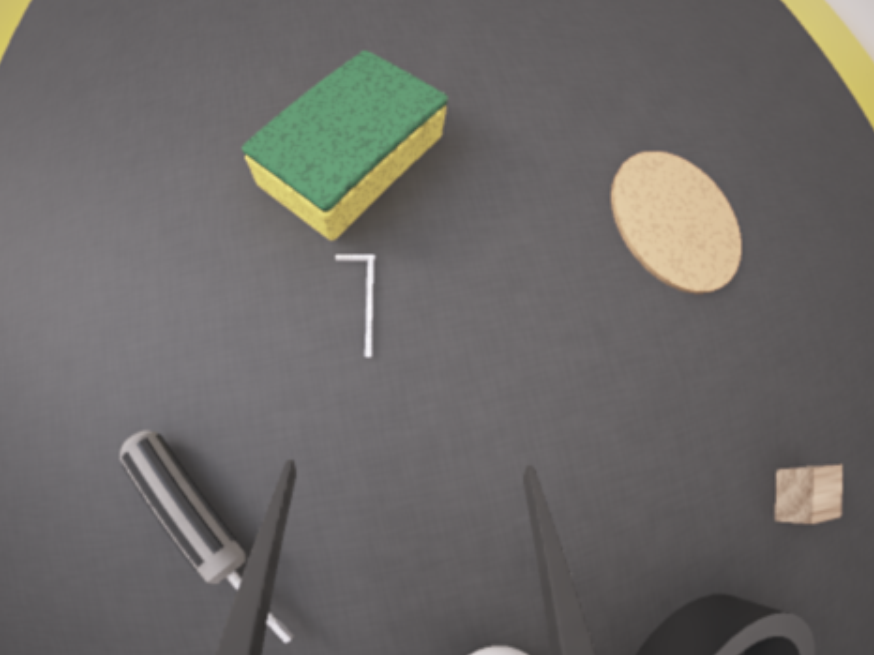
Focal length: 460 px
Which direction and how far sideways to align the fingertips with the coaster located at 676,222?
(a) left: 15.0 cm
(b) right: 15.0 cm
b
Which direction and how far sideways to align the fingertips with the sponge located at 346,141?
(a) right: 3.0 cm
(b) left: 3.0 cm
b
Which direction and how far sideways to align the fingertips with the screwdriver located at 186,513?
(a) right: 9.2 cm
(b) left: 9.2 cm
b
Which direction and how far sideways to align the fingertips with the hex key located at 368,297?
Left: 2.0 cm.
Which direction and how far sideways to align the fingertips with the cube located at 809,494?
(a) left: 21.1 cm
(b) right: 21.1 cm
b
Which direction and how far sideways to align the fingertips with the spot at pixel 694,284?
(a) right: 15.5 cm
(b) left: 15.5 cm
a
